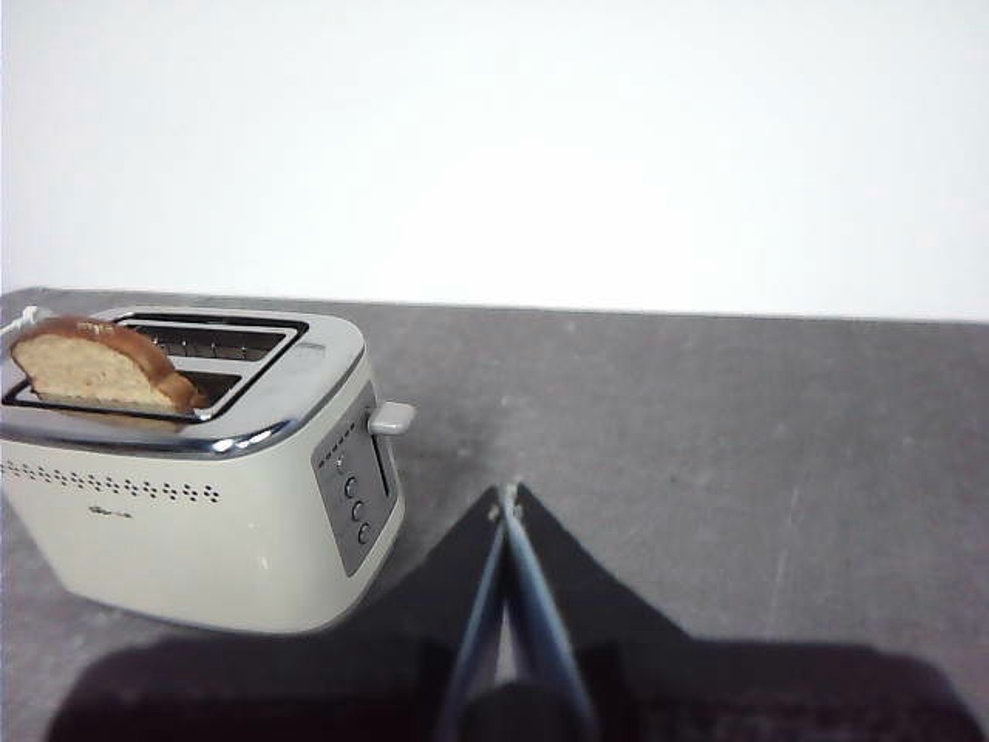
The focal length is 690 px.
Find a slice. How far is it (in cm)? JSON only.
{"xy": [102, 367], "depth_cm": 40.0}
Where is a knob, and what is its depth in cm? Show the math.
Pixel: (390, 415)
Edges: (370, 418), (413, 418)
Apparent size = 413 - 370 = 43 px
Real size ≈ 2.8 cm
Depth = focal length · real size / apparent size = 690 · 2.8 / 43 = 44.9 cm
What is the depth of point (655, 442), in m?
0.617
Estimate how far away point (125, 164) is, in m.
0.913
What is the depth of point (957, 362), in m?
0.672
